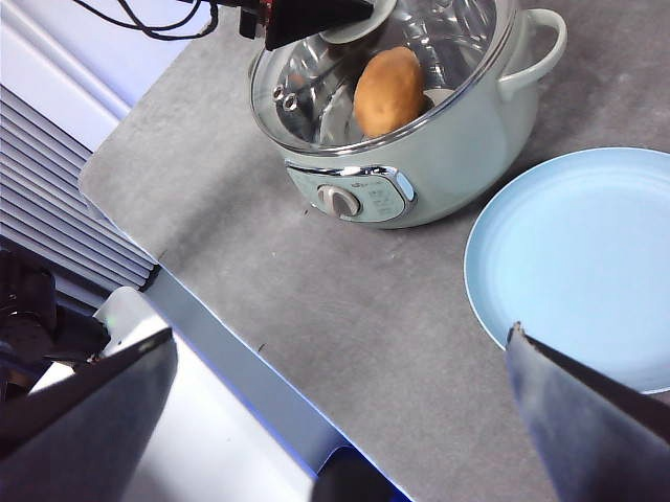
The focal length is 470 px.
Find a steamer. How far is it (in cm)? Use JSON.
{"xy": [419, 157], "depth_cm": 36.1}
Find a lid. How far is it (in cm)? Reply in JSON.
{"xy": [315, 94], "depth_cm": 49.2}
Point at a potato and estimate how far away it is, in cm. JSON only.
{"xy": [389, 88], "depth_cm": 41.7}
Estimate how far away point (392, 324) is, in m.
0.426
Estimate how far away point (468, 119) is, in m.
0.353
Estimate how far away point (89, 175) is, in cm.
77.9
